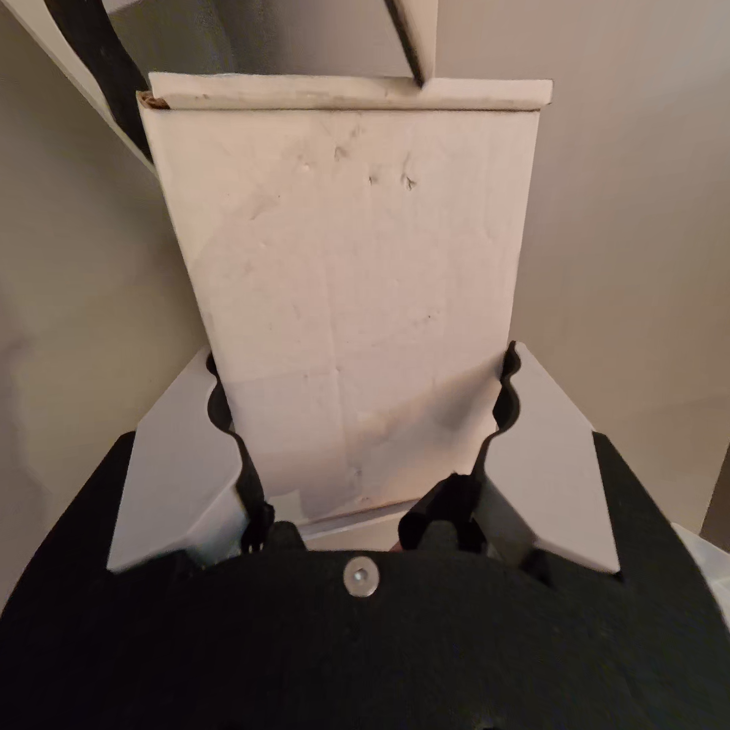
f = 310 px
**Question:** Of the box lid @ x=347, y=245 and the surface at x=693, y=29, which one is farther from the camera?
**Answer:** the surface at x=693, y=29

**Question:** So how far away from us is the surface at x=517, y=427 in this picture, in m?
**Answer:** 0.084 m

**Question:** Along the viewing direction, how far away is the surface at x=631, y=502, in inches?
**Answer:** 2.6 in

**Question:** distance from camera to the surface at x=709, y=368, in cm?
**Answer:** 22.7 cm

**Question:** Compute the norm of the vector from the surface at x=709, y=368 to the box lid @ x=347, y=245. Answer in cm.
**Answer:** 29.6 cm

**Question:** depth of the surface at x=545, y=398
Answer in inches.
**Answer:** 3.7 in

